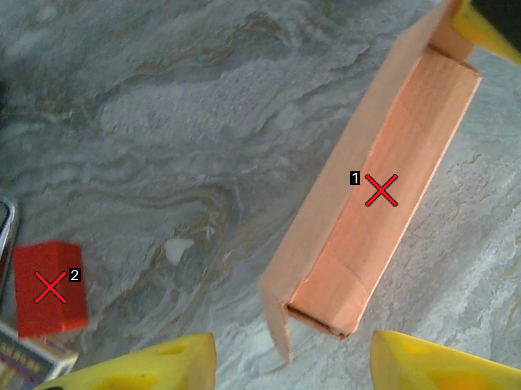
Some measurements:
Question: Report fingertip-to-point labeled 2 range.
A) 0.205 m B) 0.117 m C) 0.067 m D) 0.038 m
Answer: A) 0.205 m

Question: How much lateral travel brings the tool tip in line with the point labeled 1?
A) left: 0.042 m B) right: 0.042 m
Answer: B) right: 0.042 m

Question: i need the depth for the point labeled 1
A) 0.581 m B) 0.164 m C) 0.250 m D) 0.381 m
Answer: B) 0.164 m

